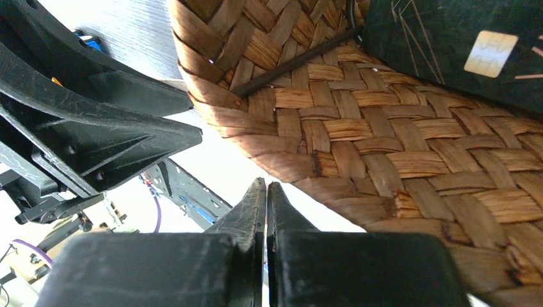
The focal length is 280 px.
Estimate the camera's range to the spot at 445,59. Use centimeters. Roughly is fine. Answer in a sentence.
The spot at 445,59 lies at roughly 8 cm from the camera.
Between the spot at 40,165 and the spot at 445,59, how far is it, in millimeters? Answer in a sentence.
Measured in 3D, the distance from the spot at 445,59 to the spot at 40,165 is 200 mm.
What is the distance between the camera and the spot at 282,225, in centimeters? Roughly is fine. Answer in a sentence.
Relative to the camera, the spot at 282,225 sits at a depth of 8 cm.
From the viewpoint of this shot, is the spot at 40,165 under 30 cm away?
yes
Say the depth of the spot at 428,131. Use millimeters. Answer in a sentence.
The spot at 428,131 appears at a camera distance of 70 mm.
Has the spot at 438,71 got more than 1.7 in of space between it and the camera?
yes
